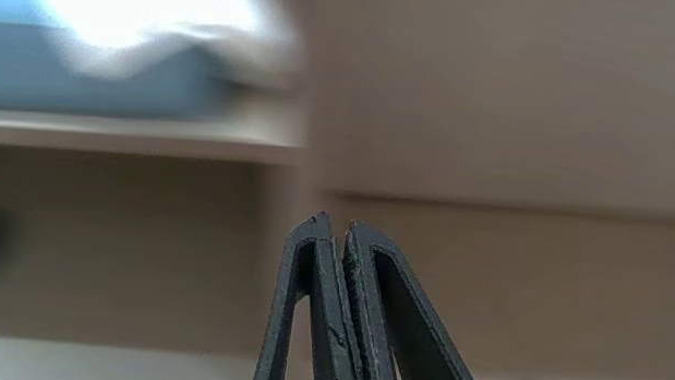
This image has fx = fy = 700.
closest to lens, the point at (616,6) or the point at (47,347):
point at (47,347)
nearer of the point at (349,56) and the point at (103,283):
point at (103,283)
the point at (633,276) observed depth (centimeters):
113.1
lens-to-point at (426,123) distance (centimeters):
118.2
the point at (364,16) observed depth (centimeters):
108.6
